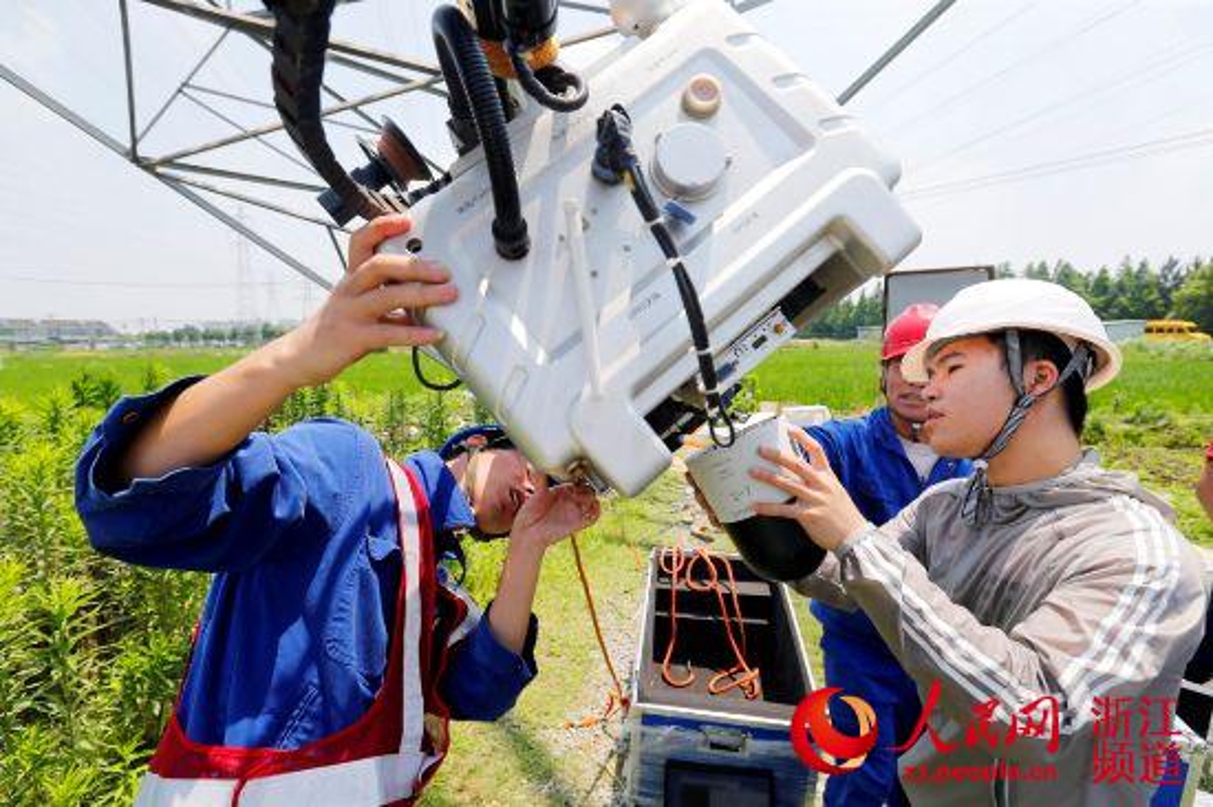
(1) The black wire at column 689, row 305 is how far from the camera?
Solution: 725 mm.
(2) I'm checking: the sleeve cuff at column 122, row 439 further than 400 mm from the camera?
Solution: Yes.
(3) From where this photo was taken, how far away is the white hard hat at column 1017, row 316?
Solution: 956 mm.
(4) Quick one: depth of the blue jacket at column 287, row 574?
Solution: 873 mm.
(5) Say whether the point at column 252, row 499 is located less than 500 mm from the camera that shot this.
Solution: No.
